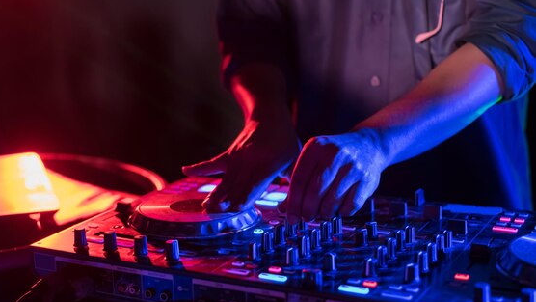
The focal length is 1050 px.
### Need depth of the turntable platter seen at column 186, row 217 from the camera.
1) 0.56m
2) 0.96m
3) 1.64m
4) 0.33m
3) 1.64m

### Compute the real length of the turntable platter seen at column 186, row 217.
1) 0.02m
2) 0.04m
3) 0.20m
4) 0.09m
3) 0.20m

